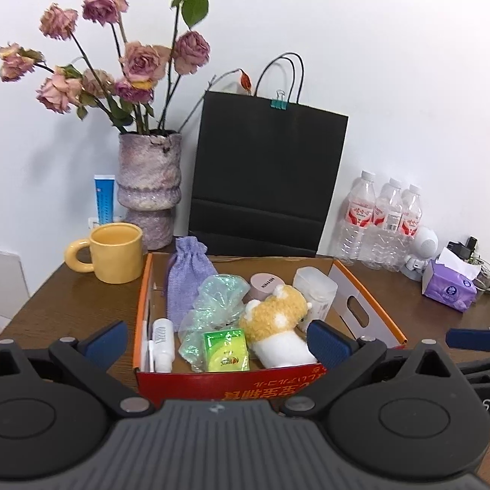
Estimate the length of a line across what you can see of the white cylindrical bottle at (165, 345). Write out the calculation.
Real span ≈ 2.8 cm
Edge pixels: (152, 345), (175, 346)
Span in the image = √((175 − 152)² + (346 − 345)²) = 23 px
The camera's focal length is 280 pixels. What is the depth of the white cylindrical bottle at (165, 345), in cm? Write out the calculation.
Depth = focal length × real span ÷ span in the image = 280 × 2.8 ÷ 23 = 34.1 cm
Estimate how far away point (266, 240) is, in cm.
52.9
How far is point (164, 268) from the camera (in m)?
0.441
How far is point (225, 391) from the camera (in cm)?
26.6
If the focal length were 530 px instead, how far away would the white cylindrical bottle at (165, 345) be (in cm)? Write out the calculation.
Depth = focal length × real span ÷ span in the image = 530 × 2.8 ÷ 23 = 64.5 cm
